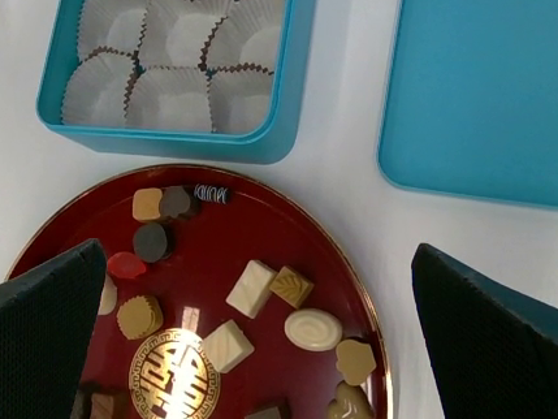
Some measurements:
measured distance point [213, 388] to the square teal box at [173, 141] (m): 0.17
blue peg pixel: no blue peg in this image
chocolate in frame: yes
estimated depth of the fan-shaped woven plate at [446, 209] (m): fan-shaped woven plate not visible
